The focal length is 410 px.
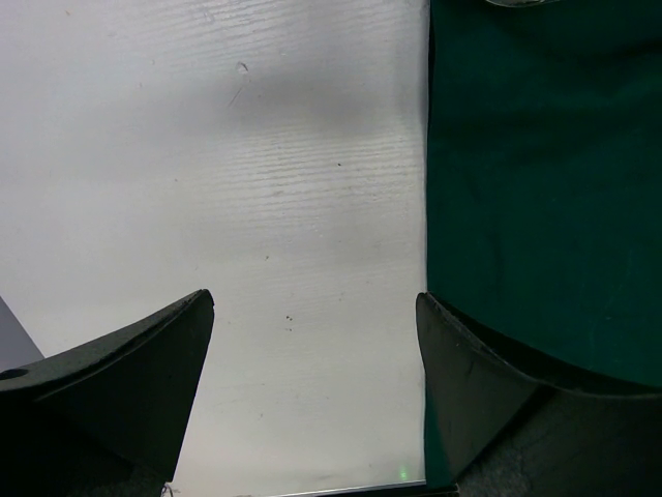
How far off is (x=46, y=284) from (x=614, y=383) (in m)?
0.30

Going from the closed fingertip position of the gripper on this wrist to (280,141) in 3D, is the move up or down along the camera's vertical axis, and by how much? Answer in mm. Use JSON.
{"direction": "up", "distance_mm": 77}

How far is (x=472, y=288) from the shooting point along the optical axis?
0.27m

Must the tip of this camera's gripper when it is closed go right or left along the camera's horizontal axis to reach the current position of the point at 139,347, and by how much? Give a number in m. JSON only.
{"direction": "left", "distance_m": 0.038}

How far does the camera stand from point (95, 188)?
230mm

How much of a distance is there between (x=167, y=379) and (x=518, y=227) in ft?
0.71

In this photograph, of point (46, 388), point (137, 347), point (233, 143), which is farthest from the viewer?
point (233, 143)

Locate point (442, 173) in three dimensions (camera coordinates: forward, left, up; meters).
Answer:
(0.227, -0.063, 0.044)

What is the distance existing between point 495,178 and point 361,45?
10.3 cm

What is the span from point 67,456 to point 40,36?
20.3 centimetres

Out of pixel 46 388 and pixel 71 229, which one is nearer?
pixel 46 388

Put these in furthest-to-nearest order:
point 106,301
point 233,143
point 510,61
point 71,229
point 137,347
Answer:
point 106,301, point 71,229, point 233,143, point 510,61, point 137,347

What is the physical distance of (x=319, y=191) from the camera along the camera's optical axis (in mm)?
234

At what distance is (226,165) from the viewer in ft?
0.73

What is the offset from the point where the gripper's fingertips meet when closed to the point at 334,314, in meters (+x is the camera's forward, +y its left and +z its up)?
(0.134, -0.009, -0.025)

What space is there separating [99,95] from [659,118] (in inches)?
11.25

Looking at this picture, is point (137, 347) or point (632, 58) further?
point (632, 58)

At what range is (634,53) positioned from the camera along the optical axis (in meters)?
0.19

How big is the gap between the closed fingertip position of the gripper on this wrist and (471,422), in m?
0.07

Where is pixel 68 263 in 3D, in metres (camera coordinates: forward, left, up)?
(0.256, 0.165, -0.007)

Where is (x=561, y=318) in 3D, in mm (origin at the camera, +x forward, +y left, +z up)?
(287, -165, -46)

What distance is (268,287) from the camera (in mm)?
269

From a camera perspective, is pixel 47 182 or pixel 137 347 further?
pixel 47 182

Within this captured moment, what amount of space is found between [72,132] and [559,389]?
0.24 m

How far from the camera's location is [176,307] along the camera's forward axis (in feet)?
0.41

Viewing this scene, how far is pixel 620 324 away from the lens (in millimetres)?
292

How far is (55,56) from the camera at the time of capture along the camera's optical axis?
19.3cm
